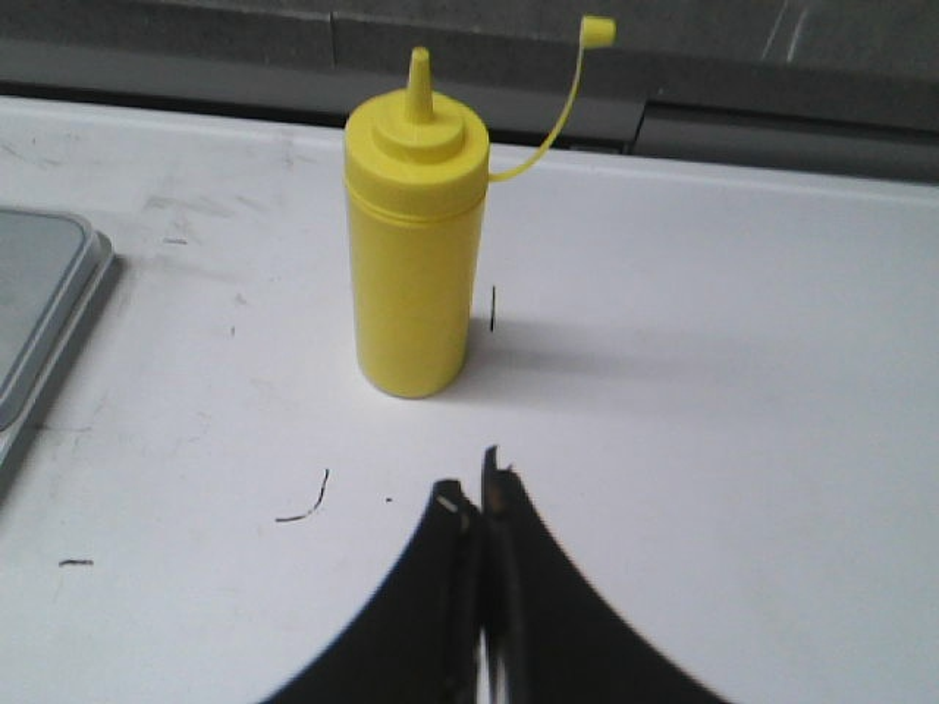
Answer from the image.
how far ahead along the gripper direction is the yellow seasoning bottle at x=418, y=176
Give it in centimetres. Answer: 18.7 cm
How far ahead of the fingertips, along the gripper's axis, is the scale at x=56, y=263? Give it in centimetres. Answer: 28.9 cm
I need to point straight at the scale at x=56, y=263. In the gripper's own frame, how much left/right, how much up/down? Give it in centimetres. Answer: 23.0 cm left, 3.3 cm down
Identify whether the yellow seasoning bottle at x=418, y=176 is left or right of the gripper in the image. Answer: left
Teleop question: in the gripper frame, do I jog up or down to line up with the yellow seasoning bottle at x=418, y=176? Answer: up
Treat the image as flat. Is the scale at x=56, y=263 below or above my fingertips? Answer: above
